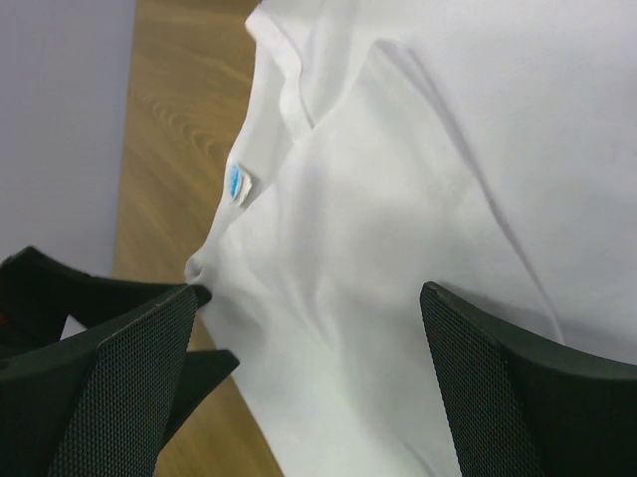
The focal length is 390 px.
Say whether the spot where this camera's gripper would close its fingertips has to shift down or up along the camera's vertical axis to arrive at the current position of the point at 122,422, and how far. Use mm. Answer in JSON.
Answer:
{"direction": "down", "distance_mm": 26}

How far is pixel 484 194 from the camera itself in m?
0.134

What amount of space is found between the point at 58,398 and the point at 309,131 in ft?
0.530

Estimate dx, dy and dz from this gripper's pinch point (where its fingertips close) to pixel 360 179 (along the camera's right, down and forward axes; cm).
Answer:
(2.4, -4.7, 2.8)

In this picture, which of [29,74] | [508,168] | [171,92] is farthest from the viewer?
[29,74]

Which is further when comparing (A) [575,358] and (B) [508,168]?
(B) [508,168]

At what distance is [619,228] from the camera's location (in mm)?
106

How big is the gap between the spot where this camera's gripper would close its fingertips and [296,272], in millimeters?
68

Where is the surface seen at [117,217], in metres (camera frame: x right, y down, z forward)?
(-0.259, -0.030, 0.494)

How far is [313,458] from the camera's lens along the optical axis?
0.214 metres

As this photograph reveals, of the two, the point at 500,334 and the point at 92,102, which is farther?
the point at 92,102

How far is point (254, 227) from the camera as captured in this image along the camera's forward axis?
24.7 centimetres

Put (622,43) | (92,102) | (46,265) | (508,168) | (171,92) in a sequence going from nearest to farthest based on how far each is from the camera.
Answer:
(622,43) < (508,168) < (46,265) < (171,92) < (92,102)

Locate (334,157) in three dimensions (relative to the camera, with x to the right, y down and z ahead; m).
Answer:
(0.007, -0.040, 0.189)

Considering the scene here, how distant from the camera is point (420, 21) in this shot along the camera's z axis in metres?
0.149

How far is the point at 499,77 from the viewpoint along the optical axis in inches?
5.05

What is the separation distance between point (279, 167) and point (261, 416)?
0.160 meters

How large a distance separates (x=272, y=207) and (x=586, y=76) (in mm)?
162

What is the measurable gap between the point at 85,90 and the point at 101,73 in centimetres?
2.9

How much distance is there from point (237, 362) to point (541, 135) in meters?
0.175

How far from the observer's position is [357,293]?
0.182m

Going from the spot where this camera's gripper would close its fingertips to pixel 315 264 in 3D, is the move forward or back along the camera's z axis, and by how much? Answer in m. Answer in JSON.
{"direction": "forward", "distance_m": 0.055}

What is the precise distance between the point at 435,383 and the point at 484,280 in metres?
0.047

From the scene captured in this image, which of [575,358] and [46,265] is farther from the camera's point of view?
[46,265]

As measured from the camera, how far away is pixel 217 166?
0.280 m

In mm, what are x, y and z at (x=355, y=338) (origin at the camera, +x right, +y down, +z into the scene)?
(16, 46, 185)

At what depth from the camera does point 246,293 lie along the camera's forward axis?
0.848 ft
